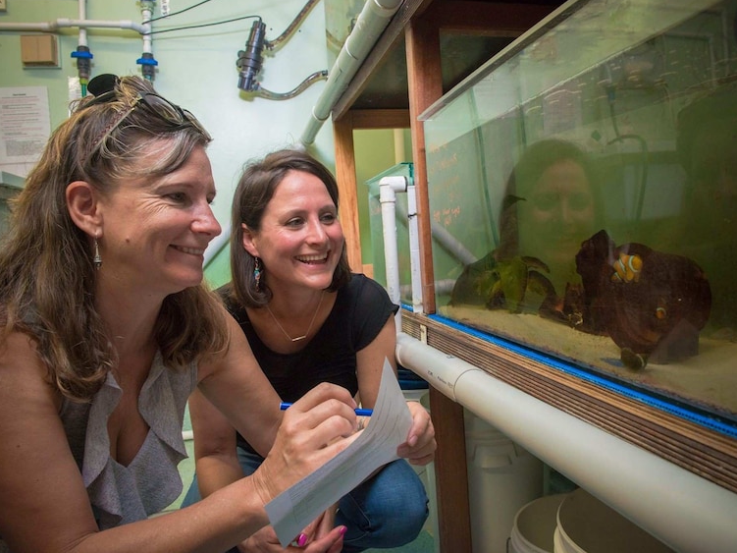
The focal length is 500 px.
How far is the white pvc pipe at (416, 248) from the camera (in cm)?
140.2
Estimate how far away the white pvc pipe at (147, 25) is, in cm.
252.3
